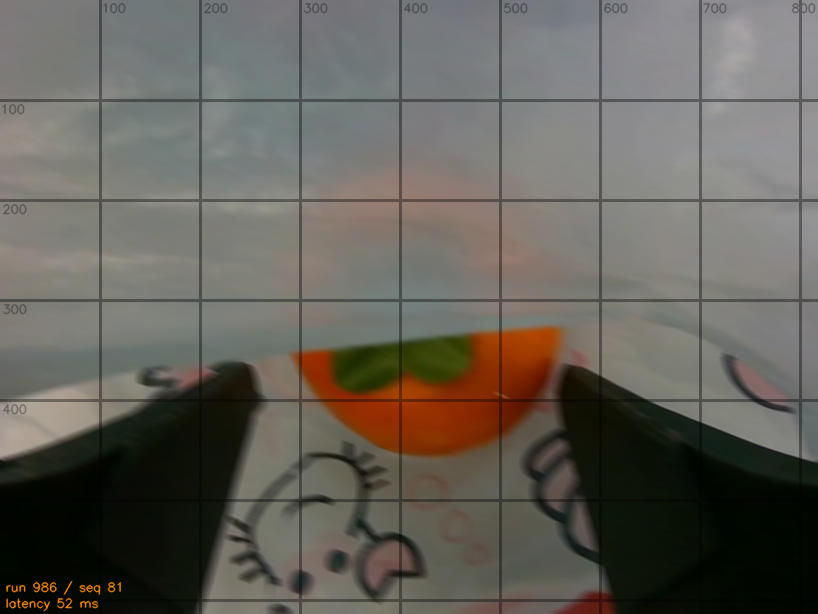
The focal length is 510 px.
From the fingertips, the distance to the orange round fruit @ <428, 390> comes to 0.8 inches.
